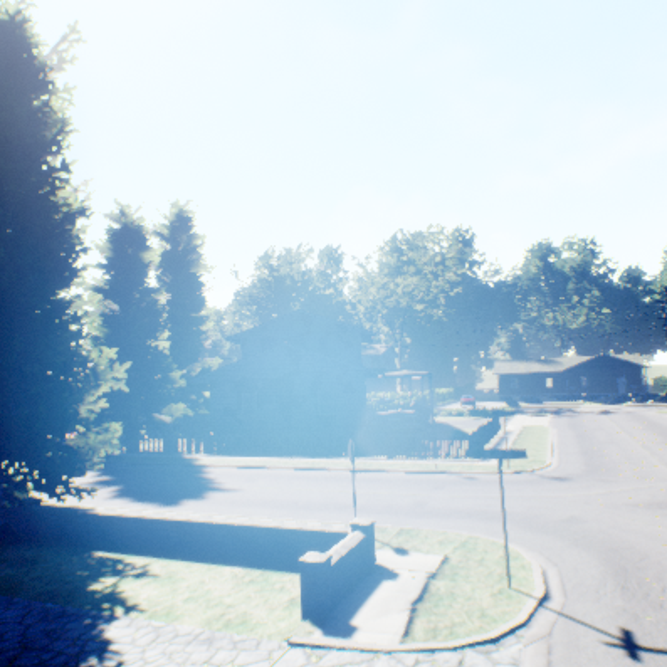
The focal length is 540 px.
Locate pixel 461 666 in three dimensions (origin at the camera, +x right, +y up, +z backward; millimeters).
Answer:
(1739, -4528, -7609)

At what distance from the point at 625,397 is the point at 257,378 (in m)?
50.9

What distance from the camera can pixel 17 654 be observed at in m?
8.49

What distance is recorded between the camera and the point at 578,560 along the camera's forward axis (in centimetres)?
1175

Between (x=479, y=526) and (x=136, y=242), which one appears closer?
(x=479, y=526)

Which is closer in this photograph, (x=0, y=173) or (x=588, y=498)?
(x=0, y=173)

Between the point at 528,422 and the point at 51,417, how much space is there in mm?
39662

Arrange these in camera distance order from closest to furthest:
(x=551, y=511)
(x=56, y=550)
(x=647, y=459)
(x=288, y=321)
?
(x=56, y=550) < (x=551, y=511) < (x=647, y=459) < (x=288, y=321)

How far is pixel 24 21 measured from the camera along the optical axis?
48.4 ft

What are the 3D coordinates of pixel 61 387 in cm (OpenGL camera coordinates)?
(-753, -146, -1491)

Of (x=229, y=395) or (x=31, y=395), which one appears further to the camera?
(x=229, y=395)

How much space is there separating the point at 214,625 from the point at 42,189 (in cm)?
1243

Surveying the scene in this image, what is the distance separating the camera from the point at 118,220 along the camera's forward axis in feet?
114

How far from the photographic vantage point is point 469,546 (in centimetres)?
1265

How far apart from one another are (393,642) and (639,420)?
42951mm

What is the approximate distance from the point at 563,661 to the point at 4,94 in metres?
19.3

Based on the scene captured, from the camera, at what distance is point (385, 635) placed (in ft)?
27.7

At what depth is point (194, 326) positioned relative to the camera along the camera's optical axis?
6046 cm

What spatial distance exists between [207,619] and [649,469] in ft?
64.2

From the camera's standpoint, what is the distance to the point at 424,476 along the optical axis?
22567 mm

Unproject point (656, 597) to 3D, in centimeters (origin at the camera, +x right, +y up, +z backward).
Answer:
(569, -463, -978)

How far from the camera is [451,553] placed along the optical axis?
12.2 metres

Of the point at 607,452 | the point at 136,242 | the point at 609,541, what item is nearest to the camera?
the point at 609,541
